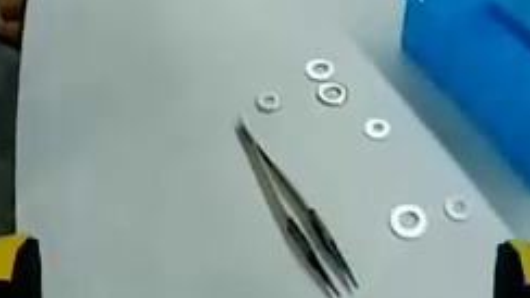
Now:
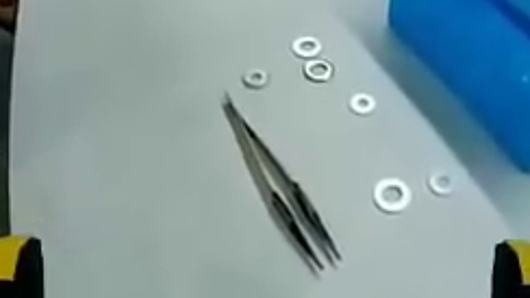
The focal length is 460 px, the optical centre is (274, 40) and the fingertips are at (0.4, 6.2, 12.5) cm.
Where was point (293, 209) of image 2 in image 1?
[309, 236]
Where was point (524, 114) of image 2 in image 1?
out of view
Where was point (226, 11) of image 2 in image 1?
[237, 32]
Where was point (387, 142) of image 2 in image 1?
[403, 167]
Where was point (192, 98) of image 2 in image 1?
[202, 121]
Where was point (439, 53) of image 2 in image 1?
[453, 77]
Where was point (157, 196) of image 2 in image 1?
[168, 221]
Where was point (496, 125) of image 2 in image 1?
[510, 149]
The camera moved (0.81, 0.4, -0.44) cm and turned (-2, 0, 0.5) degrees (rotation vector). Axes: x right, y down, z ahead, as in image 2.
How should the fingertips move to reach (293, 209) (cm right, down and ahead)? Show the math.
Same point in image 1: (309, 236)
Lens distortion: too large to triangulate
Estimated depth: about 22.2 cm
Right of the camera: about 1.0 cm
Down from the camera: about 8.6 cm
From the fingertips = (right, down, depth) - fingertips = (1.0, 8.6, 22.2) - (0.4, 6.2, 12.5) = (0.6, 2.4, 9.7) cm
Would closing now pinch that exact spot? no
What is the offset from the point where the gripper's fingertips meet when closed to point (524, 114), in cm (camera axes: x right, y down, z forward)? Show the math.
Same point in image 1: out of view, so can't triangulate
Estimated depth: about 21.3 cm
Right of the camera: about 13.1 cm
Down from the camera: about 3.8 cm
From the fingertips = (right, down, depth) - fingertips = (13.1, 3.8, 21.3) - (0.4, 6.2, 12.5) = (12.7, -2.4, 8.8) cm
Would closing now pinch that exact spot? no
